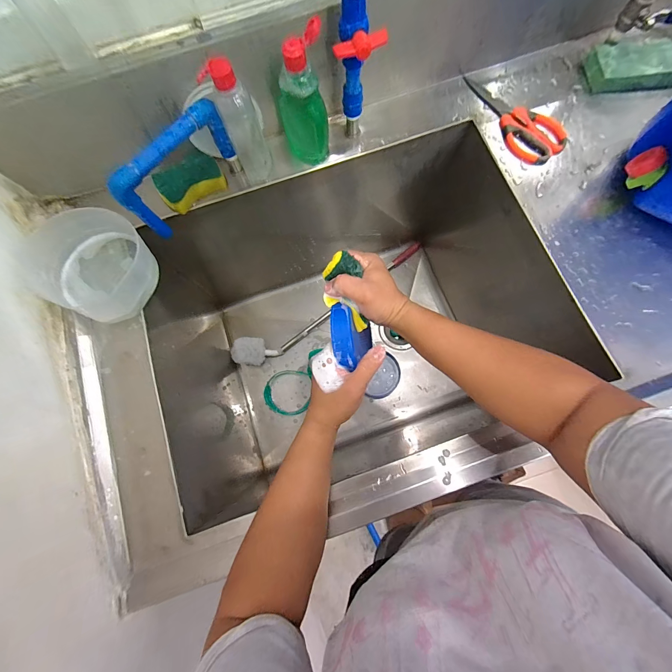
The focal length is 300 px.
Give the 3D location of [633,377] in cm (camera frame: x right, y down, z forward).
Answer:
(39.3, 5.5, 39.6)

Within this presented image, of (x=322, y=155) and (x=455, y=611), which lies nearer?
(x=455, y=611)

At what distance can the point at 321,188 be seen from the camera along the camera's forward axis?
904 mm

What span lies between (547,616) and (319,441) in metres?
0.225

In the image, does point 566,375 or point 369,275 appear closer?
point 566,375

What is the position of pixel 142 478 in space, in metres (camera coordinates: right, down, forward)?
(-0.248, 0.183, 0.384)

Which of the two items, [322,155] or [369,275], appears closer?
[369,275]

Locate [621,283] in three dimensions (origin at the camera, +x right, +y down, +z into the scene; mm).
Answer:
(412, -76, 432)

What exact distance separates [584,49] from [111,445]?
97.4cm

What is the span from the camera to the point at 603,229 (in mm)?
451

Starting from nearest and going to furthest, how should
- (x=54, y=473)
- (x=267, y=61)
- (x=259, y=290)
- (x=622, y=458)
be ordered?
1. (x=622, y=458)
2. (x=54, y=473)
3. (x=267, y=61)
4. (x=259, y=290)

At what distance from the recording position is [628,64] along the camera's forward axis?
480mm

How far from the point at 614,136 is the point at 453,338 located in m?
0.479

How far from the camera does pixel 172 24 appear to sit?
0.410 meters

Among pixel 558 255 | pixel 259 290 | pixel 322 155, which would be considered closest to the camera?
pixel 558 255

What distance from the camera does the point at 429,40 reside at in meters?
0.460

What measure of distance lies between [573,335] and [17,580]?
27.13 inches

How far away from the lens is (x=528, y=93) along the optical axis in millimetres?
506

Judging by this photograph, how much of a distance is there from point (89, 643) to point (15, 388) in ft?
0.914

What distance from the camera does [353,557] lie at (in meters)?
1.001

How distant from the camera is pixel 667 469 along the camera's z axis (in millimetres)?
184

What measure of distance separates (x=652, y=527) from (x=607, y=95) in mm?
671

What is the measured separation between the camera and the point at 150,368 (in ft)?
1.385
